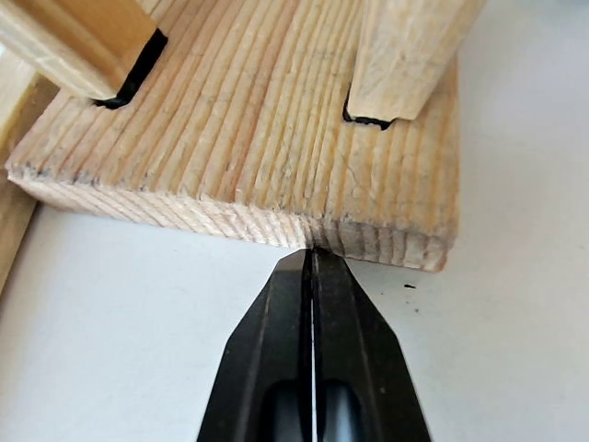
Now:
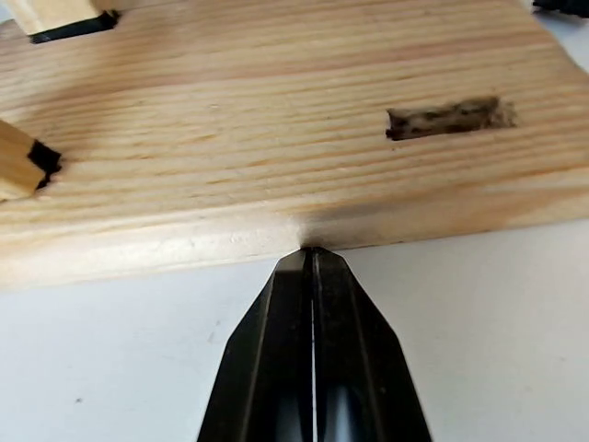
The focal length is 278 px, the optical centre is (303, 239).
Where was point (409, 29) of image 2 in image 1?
out of view
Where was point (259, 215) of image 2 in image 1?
moved
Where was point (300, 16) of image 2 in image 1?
out of view
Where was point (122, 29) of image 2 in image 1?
out of view
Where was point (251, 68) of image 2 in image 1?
out of view
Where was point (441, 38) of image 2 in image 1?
out of view
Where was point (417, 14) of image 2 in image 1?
out of view
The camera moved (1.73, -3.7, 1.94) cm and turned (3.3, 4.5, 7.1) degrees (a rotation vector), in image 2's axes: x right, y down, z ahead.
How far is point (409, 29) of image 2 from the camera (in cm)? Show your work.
In image 1: out of view, so can't triangulate
Estimated depth ≈ 11.1 cm
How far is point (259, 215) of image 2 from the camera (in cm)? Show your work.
In image 1: it moved, so can't triangulate
Estimated depth ≈ 8.4 cm
